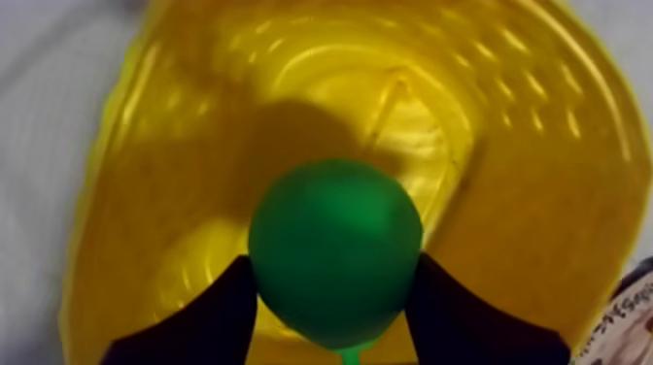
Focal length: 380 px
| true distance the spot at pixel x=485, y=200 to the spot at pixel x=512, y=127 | 4 centimetres |
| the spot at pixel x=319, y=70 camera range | 20 centimetres |
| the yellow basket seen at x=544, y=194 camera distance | 15 centimetres |
